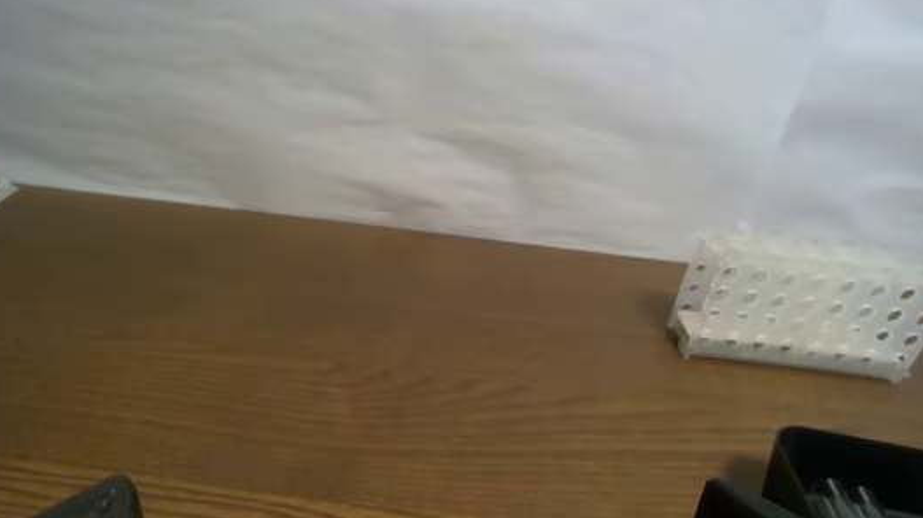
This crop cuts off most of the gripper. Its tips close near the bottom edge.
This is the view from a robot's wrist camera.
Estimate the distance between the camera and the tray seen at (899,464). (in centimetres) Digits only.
33.0
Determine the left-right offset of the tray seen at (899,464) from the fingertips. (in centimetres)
right: 27.3
